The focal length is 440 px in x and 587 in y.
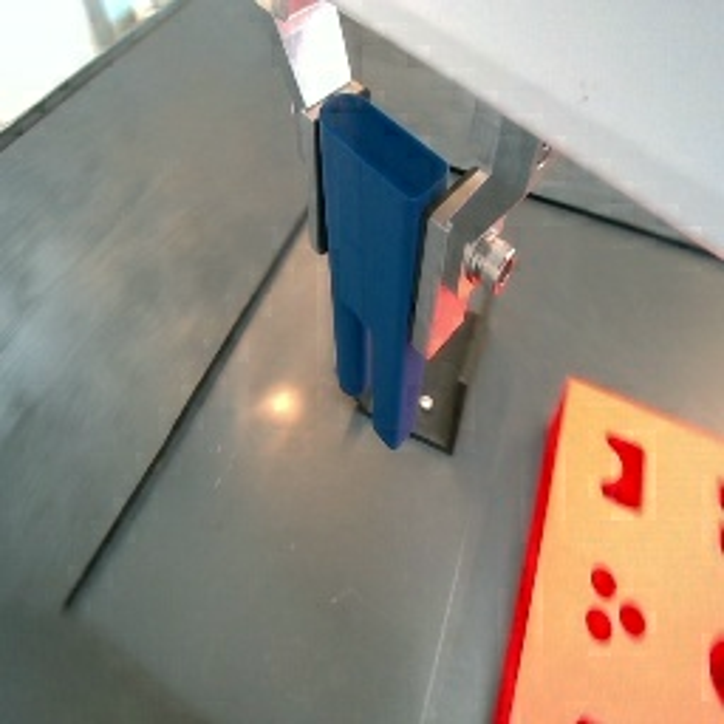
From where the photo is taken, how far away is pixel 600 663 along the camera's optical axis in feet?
0.809

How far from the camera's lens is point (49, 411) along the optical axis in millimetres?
324

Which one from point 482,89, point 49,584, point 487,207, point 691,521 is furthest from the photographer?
point 49,584

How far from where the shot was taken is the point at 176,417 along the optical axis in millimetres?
382

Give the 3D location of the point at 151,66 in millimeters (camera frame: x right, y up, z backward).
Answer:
(-195, 216, -422)

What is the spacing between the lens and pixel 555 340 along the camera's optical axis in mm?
420

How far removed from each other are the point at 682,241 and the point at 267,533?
19.23 inches

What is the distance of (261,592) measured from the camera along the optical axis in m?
0.320

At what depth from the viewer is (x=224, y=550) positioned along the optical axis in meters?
0.336

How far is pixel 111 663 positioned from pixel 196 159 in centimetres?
33.4

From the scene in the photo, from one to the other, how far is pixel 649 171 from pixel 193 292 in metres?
0.397

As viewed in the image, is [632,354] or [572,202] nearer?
[632,354]

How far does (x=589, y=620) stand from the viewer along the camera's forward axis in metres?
0.257

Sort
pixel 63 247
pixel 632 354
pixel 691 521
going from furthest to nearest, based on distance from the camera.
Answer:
pixel 632 354
pixel 63 247
pixel 691 521

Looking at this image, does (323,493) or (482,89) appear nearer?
(482,89)

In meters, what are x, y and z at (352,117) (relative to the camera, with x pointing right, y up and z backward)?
(0.000, 0.051, -0.120)

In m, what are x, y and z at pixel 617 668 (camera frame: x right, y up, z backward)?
(0.147, -0.127, -0.245)

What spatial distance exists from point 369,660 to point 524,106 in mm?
289

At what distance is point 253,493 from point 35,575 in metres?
0.153

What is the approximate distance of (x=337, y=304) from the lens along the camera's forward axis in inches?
6.32

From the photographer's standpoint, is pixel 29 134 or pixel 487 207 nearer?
pixel 487 207

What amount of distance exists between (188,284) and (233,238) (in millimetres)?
63

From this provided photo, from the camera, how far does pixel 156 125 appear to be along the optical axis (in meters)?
0.415
